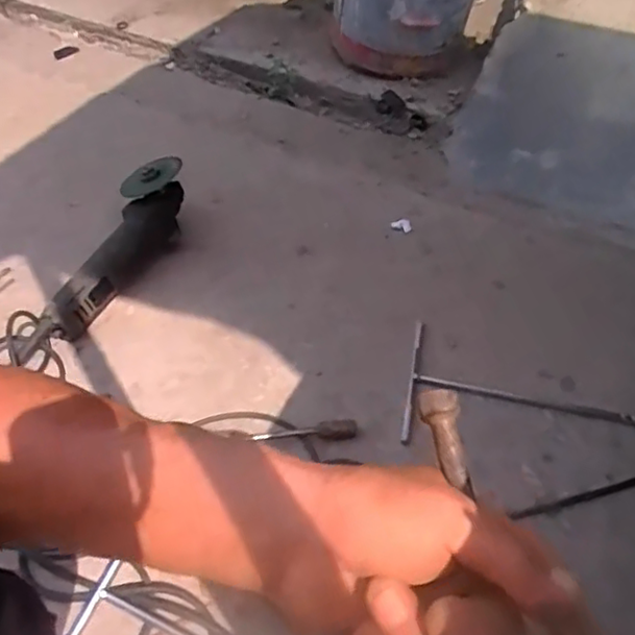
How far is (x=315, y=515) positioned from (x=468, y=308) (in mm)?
673

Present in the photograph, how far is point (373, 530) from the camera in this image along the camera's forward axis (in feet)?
0.937

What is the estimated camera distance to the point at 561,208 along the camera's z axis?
3.500ft

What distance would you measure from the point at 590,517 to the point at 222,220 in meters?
0.618

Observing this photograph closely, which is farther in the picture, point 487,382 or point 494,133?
point 494,133

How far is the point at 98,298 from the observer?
33.34 inches

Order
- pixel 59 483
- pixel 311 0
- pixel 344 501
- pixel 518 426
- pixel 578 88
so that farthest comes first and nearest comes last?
pixel 311 0 > pixel 578 88 > pixel 518 426 > pixel 59 483 > pixel 344 501

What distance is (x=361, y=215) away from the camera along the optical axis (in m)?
1.036

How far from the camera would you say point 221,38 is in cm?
142.1

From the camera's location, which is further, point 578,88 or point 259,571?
point 578,88

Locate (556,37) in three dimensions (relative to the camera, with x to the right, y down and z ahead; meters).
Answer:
(0.453, -0.532, 1.216)

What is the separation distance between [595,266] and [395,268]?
281 mm

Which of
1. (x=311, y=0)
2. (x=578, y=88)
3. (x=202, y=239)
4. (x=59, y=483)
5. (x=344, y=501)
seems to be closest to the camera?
(x=344, y=501)

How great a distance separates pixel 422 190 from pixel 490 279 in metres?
0.239

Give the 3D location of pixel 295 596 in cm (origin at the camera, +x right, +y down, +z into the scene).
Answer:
(-1.0, 12.0, 29.6)

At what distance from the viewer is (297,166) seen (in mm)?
1127

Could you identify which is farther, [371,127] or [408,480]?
[371,127]

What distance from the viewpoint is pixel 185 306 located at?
909 millimetres

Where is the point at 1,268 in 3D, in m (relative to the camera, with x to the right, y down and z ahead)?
(-0.440, -0.069, 0.905)

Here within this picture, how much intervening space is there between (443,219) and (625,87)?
39.7cm

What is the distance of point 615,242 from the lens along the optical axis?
964 millimetres

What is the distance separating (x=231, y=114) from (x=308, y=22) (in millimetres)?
393

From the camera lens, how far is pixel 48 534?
0.336 meters
